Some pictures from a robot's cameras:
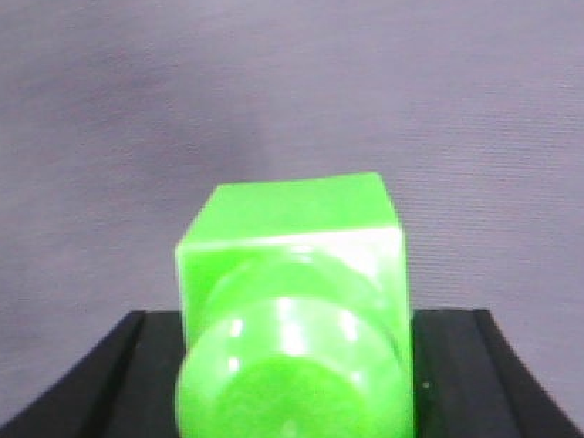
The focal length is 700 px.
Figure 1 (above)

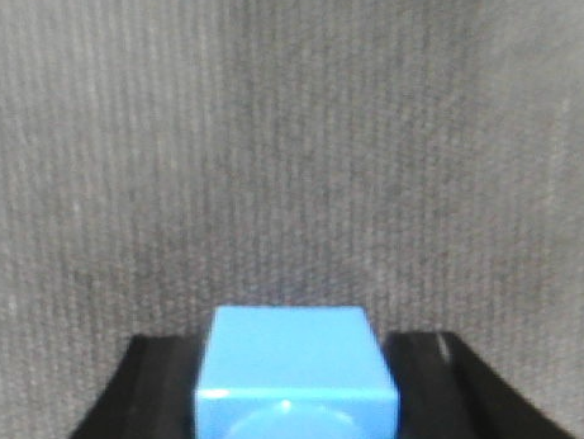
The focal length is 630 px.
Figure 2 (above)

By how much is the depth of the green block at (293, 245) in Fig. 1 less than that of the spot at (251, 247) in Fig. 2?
47 mm
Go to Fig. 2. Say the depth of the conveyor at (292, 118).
139 mm
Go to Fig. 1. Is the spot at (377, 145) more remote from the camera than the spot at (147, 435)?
yes
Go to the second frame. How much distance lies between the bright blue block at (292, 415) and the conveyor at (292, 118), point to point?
72 mm
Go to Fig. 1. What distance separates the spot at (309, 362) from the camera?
87 mm
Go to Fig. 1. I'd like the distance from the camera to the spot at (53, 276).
236 mm
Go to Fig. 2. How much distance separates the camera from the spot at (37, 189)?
141 mm
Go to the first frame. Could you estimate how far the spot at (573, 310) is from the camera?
235 mm
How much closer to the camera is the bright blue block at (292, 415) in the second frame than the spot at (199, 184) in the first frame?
146 mm
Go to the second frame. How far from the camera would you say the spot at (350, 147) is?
141 mm
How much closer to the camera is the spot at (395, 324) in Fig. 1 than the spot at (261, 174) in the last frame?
45 mm
